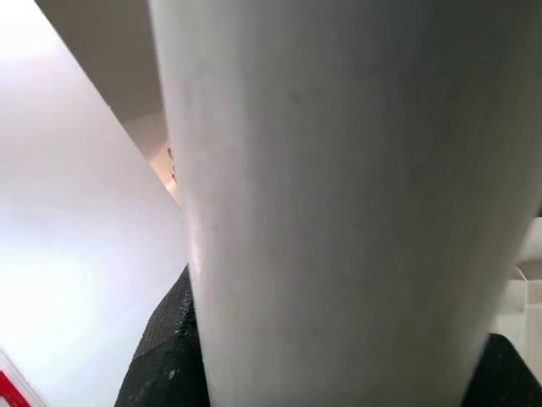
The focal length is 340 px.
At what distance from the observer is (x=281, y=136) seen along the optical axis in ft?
0.151

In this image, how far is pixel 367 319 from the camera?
0.053 meters

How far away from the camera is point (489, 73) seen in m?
0.041

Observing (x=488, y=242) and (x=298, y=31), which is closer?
(x=298, y=31)

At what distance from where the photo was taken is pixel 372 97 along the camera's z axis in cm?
4.2

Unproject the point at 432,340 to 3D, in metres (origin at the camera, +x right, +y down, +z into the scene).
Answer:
(0.026, 0.023, 0.056)

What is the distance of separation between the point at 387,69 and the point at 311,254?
27 millimetres

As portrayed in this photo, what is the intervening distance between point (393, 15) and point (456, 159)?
0.020 m

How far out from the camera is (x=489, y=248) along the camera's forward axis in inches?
3.27

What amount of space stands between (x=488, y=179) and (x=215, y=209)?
4.0 centimetres

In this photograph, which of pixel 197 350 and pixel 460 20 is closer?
pixel 460 20

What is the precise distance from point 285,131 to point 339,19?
0.049 feet

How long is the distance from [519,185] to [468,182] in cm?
1.2

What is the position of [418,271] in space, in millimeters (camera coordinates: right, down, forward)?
(21, 11, 50)

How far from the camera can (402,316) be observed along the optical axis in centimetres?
5.3

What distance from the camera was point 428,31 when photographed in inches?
1.59

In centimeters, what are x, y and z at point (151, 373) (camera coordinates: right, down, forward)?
(-2.1, 3.0, 5.8)

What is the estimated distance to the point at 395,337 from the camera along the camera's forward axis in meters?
0.055

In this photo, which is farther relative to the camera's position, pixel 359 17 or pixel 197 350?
pixel 197 350

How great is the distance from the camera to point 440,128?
0.042 m
